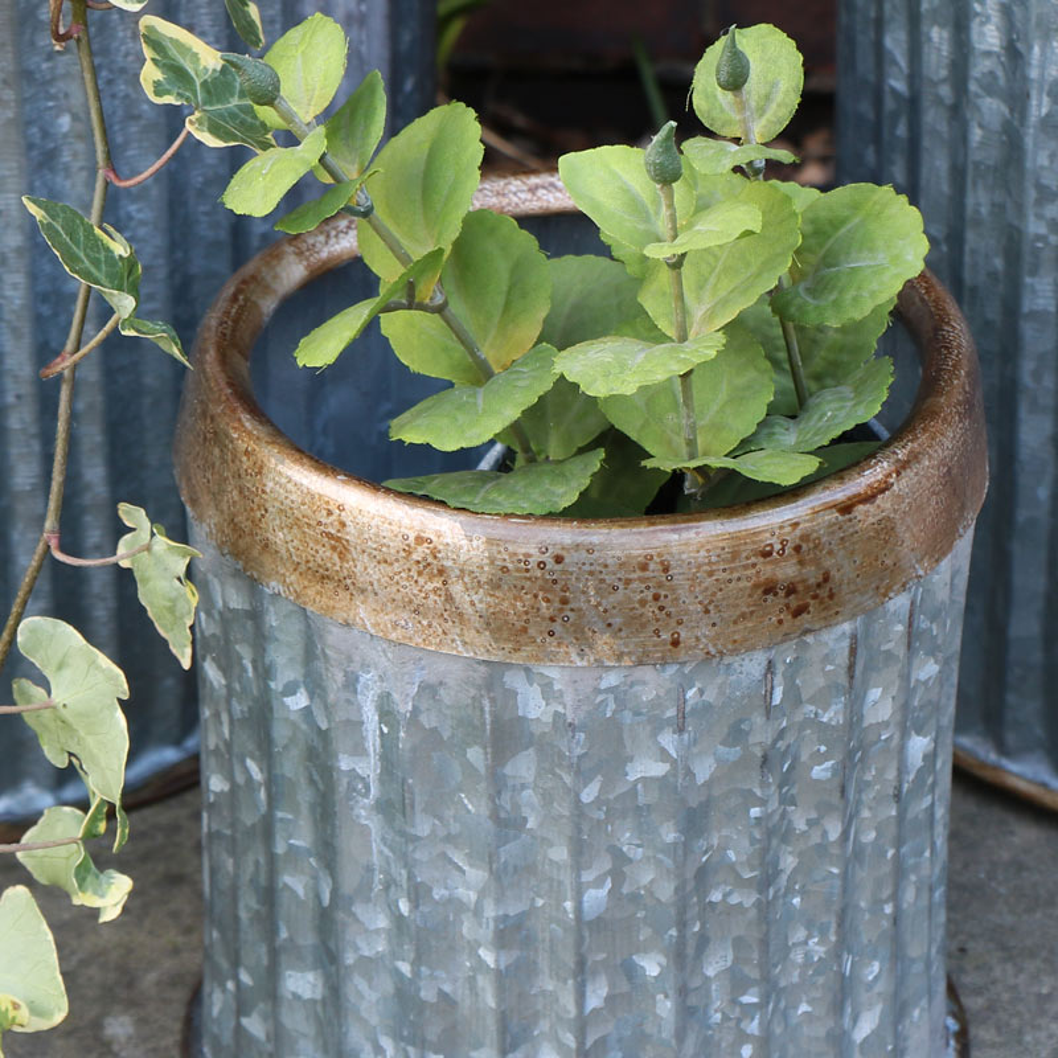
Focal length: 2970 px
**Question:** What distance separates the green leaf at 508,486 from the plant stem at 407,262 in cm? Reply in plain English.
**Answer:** Roughly 7.5 cm in a straight line.

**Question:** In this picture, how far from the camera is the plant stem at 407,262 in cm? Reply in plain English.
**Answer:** About 90.9 cm.

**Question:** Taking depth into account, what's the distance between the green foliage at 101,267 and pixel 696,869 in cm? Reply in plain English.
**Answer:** Best guess: 26.2 cm.

